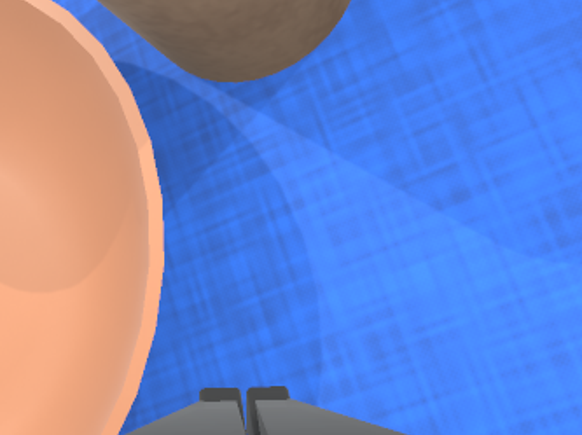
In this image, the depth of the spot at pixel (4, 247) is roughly 0.195 m.
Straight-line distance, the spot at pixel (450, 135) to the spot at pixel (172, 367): 0.073 m.
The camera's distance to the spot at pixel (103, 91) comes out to 0.173 m.
